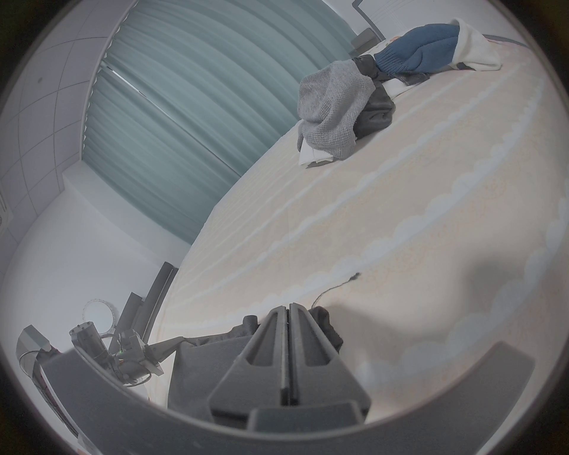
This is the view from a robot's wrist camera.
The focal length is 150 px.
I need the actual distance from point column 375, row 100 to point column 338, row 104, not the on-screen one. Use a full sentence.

The distance from point column 375, row 100 to point column 338, row 104 is 7.8 centimetres.

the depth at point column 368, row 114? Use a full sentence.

Measured from the camera, point column 368, row 114 is 17.5 centimetres away.

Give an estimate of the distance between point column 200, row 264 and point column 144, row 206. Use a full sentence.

distance from point column 200, row 264 to point column 144, row 206 is roughly 227.0 centimetres

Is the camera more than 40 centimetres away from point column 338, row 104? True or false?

false

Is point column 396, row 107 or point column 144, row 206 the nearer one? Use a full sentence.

Comparing point column 396, row 107 and point column 144, row 206, the smaller distance from the camera belongs to point column 396, row 107.

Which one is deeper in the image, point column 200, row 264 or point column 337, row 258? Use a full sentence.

Between point column 337, row 258 and point column 200, row 264, the one lying at greater depth is point column 200, row 264.

